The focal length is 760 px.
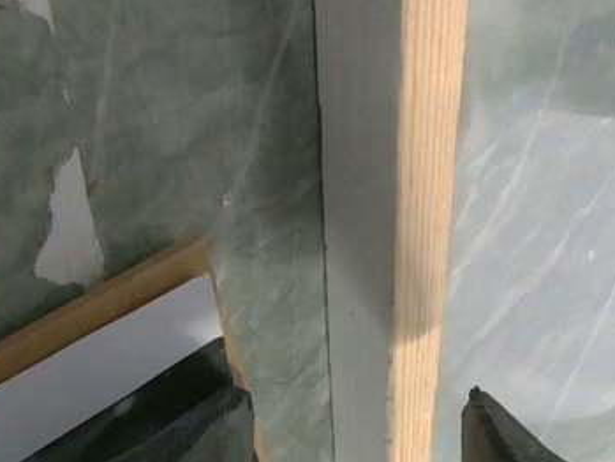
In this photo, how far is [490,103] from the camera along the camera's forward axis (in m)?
0.172

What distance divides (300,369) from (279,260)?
0.107 feet

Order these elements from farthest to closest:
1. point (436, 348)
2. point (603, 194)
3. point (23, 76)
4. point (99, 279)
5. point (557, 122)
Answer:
1. point (603, 194)
2. point (557, 122)
3. point (436, 348)
4. point (99, 279)
5. point (23, 76)

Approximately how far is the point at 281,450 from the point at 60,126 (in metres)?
0.099

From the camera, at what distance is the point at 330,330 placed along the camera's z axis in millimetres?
168

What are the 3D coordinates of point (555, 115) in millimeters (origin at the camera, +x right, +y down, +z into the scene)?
(64, -29, 193)

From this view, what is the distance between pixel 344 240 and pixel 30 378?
6.2cm

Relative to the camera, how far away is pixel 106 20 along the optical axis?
0.109 metres

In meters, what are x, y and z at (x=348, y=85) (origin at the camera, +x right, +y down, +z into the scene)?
(0.007, -0.024, 0.131)

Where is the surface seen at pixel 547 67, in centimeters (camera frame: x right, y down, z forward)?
(5.7, -3.9, 18.1)

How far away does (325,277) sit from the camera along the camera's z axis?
16.2 centimetres

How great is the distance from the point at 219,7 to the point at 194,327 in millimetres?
53

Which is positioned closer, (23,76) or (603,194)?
(23,76)

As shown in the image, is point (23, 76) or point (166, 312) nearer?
point (23, 76)

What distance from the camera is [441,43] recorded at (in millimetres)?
125

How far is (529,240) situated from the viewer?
0.212 metres

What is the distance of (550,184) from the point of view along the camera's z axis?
20.6 cm

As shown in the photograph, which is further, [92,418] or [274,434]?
[274,434]

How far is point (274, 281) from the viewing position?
0.152 m

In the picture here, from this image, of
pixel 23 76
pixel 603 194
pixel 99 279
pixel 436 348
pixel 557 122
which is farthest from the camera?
pixel 603 194

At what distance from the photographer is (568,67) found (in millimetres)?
187

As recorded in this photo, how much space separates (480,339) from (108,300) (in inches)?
5.04

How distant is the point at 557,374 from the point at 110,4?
221mm
